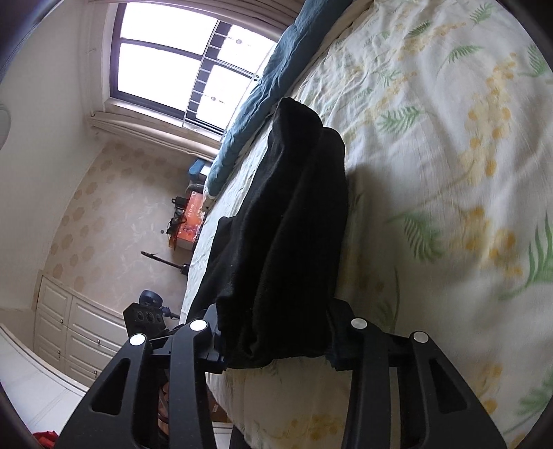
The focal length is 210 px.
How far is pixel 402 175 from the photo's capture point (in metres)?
0.121

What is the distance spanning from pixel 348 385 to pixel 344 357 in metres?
0.061

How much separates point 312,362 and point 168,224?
2.415 m

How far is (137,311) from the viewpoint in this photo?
280 millimetres

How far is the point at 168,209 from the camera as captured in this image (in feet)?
7.279

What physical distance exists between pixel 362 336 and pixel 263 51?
1.777m

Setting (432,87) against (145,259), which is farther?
(145,259)

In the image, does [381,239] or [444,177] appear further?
[381,239]

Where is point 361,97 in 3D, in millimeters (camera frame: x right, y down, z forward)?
(98, -159, 200)

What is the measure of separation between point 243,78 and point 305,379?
1.938 metres

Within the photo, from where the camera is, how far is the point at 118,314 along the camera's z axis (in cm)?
160.3

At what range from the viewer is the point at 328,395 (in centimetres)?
10.7

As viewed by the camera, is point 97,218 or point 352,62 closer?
point 352,62

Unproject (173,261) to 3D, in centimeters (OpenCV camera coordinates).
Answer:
(-115.1, 31.9, 211.0)

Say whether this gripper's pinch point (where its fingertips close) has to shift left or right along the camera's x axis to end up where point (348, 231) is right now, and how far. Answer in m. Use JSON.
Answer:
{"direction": "right", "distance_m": 0.051}

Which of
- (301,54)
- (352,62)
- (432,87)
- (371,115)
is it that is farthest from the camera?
(301,54)

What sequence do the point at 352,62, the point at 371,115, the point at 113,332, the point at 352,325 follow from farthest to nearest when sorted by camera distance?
the point at 113,332
the point at 352,62
the point at 371,115
the point at 352,325

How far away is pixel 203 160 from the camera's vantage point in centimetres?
207.6

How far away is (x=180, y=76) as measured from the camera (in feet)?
4.612

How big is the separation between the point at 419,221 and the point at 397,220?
1.6cm

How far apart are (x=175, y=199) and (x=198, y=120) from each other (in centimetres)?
89.7

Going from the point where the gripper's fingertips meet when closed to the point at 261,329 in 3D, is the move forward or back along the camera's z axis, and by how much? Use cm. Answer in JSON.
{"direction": "back", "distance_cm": 3.8}

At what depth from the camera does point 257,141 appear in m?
0.736

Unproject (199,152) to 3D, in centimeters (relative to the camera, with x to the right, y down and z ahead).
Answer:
(-83.4, -84.5, 202.2)

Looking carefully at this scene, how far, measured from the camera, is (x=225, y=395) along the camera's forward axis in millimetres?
239

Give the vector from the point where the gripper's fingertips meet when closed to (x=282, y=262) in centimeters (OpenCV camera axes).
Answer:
(0.1, -2.3, -3.3)

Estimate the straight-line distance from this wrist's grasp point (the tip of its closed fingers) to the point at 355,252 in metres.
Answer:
0.058
